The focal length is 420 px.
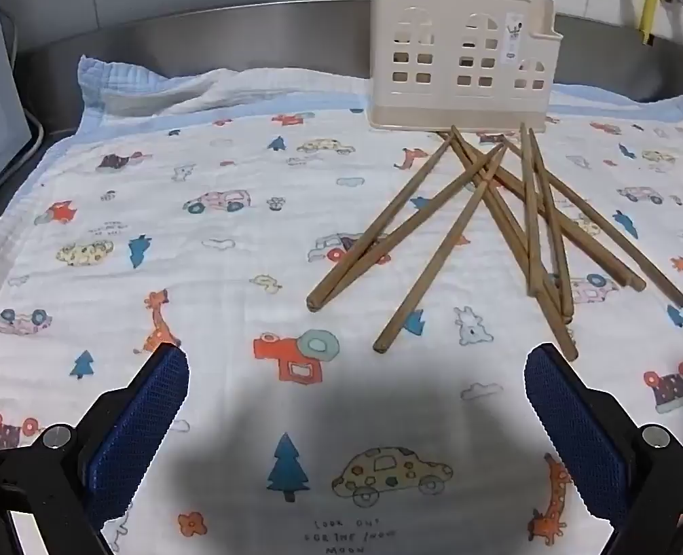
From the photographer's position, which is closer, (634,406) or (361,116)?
(634,406)

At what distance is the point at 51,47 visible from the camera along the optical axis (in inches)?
14.81

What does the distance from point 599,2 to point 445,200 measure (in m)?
0.451

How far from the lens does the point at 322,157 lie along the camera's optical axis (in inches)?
13.73

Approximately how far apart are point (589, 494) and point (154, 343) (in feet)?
0.707

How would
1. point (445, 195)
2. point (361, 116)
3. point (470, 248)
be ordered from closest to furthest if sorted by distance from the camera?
1. point (470, 248)
2. point (445, 195)
3. point (361, 116)

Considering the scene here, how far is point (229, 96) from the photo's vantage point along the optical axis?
16.84 inches

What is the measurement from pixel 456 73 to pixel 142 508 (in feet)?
1.316

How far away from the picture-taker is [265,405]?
19.4cm

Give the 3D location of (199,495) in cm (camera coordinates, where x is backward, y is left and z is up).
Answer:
(-16.0, 6.2, -9.8)

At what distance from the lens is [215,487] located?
0.164 m

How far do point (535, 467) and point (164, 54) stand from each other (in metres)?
0.520

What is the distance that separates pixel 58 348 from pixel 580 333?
1.017ft

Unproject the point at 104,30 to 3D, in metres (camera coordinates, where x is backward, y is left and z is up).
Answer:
(-0.381, 0.292, 0.286)

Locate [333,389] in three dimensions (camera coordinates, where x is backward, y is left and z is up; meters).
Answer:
(-0.200, 0.004, -0.055)

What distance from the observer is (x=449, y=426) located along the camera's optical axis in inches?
7.28

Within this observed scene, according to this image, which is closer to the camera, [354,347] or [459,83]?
[354,347]

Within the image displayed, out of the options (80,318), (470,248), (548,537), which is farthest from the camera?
(470,248)

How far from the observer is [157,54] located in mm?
409

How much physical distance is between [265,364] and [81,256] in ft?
0.562

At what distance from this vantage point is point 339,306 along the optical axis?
0.238m

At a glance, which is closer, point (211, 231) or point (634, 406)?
point (634, 406)

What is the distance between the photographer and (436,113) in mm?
374
